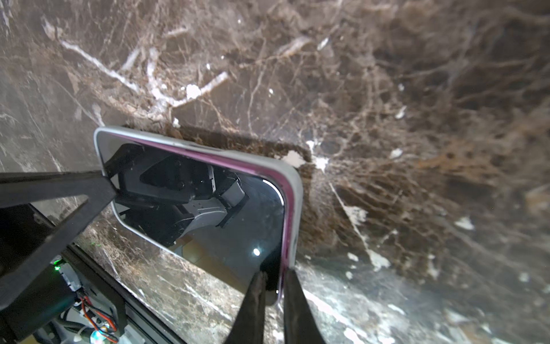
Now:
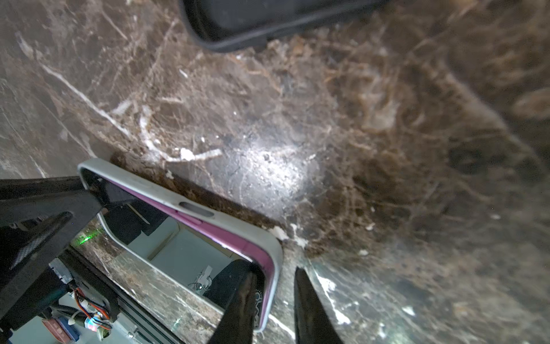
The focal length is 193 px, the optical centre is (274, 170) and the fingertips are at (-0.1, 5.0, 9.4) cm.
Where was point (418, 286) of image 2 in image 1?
[473, 180]
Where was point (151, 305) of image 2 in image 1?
[159, 305]
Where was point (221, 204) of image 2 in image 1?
[229, 141]
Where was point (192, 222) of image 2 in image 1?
[198, 155]
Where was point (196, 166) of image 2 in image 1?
[202, 102]
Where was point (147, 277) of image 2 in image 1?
[155, 267]
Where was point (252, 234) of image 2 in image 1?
[266, 160]
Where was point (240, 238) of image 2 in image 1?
[252, 165]
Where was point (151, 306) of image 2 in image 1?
[160, 308]
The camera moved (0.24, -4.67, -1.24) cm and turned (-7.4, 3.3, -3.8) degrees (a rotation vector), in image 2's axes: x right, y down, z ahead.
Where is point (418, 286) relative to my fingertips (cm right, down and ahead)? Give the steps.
Same point in image 1: (473, 180)
Lens distortion: small
Without the rotation = (473, 180) rotated by (7.4, -3.3, 3.8) degrees = (451, 167)
Shift in y = 167 - 286 = -119 px
Pixels from centre = 167 - 170 = -3 px
Depth = (focal length * move down - pixels from centre * move ahead) / shift = (193 * (-4.67) - (-3) * (-1.24)) / (-119) = (-901.31 - 3.72) / (-119) = -905.03 / (-119) = 7.6 cm
Right of the camera ~ 5.7 cm
Down from the camera ~ 4.3 cm
Offset = (right, down, depth) - fingertips = (5.7, 4.3, 7.6) - (-0.1, 5.0, 9.4) = (5.8, -0.7, -1.8) cm
If I closed now, would that point be between the fingertips? no
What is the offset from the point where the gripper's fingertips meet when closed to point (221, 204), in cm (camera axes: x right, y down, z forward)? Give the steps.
Same point in image 1: (229, 141)
Lens distortion: small
Without the rotation = (229, 141) rotated by (7.4, -3.3, 3.8) degrees = (219, 111)
Shift in y = 111 - 204 = -93 px
Pixels from centre = 111 - 170 = -59 px
Depth = (focal length * move down - pixels from centre * move ahead) / shift = (193 * (-4.67) - (-59) * (-1.24)) / (-93) = (-901.31 - 73.16) / (-93) = -974.47 / (-93) = 10.5 cm
Right of the camera ~ -2.9 cm
Down from the camera ~ 1.7 cm
Offset = (right, down, depth) - fingertips = (-2.9, 1.7, 10.5) - (-0.1, 5.0, 9.4) = (-2.8, -3.3, 1.1) cm
If I closed now, would that point be between the fingertips? no
